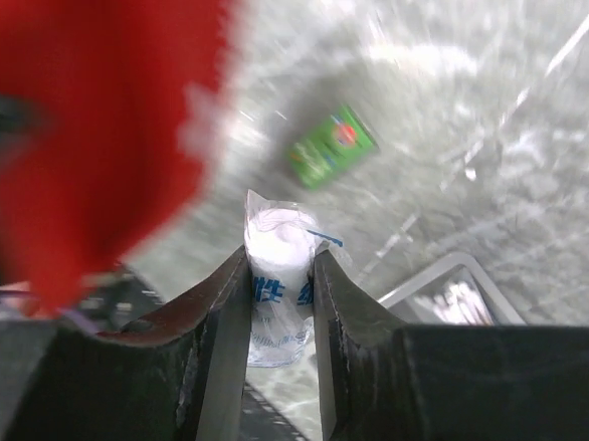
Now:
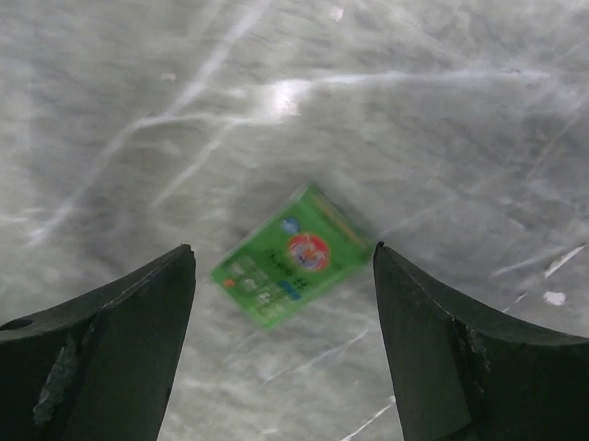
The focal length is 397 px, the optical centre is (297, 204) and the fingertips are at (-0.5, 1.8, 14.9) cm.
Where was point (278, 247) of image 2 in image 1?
[328, 131]
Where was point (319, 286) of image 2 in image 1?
[347, 158]
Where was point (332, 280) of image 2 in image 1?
[354, 153]
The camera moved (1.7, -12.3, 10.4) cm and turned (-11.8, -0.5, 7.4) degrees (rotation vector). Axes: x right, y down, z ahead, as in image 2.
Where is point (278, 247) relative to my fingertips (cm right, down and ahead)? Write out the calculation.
Match in image 1: (328, 131)
Lens distortion: small
Corrected for the turn = (328, 131) rotated by (11.8, 0.5, -7.4) degrees = (318, 38)
Shift in y = 38 − 247 = -209 px
Pixels from centre = 38 − 204 = -166 px
Depth = (focal length × move down − pixels from centre × move ahead) ÷ shift = (397 × (-12.3) − (-166) × 10.4) ÷ (-209) = (-4883.1 − (-1726.4)) ÷ (-209) = -3156.7 ÷ (-209) = 15.1 cm
Right of the camera = (x − centre x) × depth ÷ focal length = (278 − 297) × 15.1 ÷ 397 = -0.7 cm
Down from the camera = (y − centre y) × depth ÷ focal length = (247 − 204) × 15.1 ÷ 397 = 1.6 cm
From the fingertips = (right, down, depth) − fingertips = (-0.7, 1.6, 15.1) − (-0.5, 1.8, 14.9) = (-0.2, -0.2, 0.2) cm
Between the fingers? yes
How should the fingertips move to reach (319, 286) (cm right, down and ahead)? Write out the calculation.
Match in image 1: (347, 158)
Lens distortion: small
Corrected for the turn = (347, 158) rotated by (11.8, 0.5, -7.4) degrees = (341, 65)
Shift in y = 65 − 286 = -221 px
Pixels from centre = 65 − 204 = -139 px
Depth = (focal length × move down − pixels from centre × move ahead) ÷ shift = (397 × (-12.3) − (-139) × 10.4) ÷ (-221) = (-4883.1 − (-1445.6)) ÷ (-221) = -3437.5 ÷ (-221) = 15.6 cm
Right of the camera = (x − centre x) × depth ÷ focal length = (319 − 297) × 15.6 ÷ 397 = 0.9 cm
Down from the camera = (y − centre y) × depth ÷ focal length = (286 − 204) × 15.6 ÷ 397 = 3.2 cm
From the fingertips = (right, down, depth) − fingertips = (0.9, 3.2, 15.6) − (-0.5, 1.8, 14.9) = (1.4, 1.4, 0.7) cm
Between the fingers? maybe
